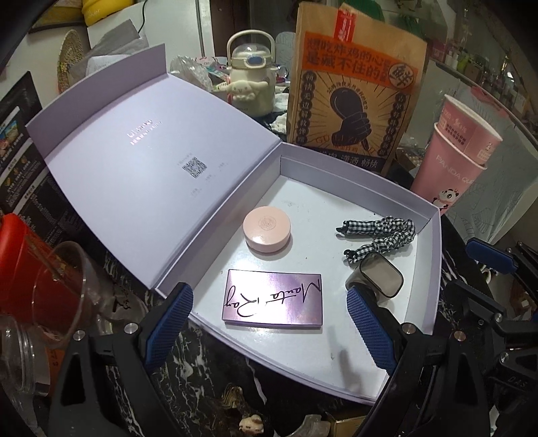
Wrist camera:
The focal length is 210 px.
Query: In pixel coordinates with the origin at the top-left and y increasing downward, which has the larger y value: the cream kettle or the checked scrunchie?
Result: The checked scrunchie.
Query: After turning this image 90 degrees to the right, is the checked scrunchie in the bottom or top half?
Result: Bottom.
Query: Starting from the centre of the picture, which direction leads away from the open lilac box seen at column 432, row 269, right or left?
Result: Left.
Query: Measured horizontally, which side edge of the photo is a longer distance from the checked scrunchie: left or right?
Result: Left.
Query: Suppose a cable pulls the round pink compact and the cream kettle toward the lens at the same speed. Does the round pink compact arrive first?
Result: Yes.
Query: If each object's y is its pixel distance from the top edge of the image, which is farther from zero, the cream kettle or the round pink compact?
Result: The round pink compact.
